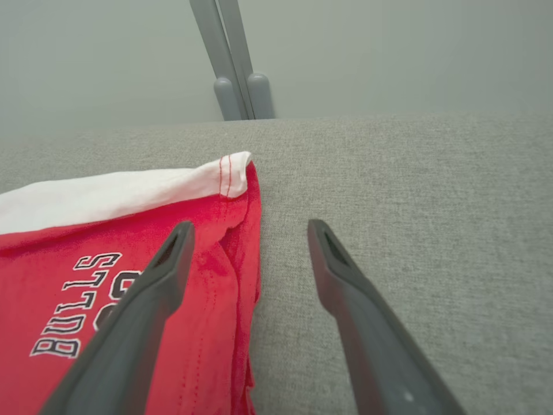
distance from the garment near (x=45, y=276) to point (x=325, y=131) is roughly 22 centimetres
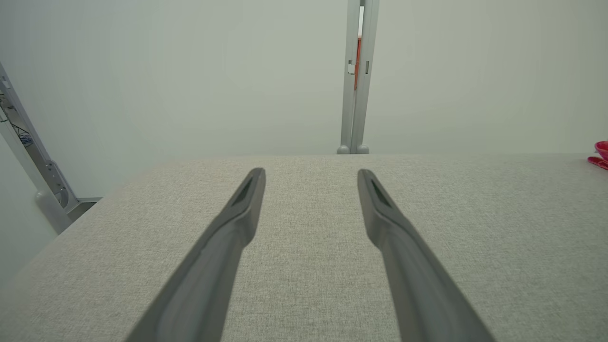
distance from point (x=137, y=291) to point (x=206, y=144) is roughly 59 centimetres
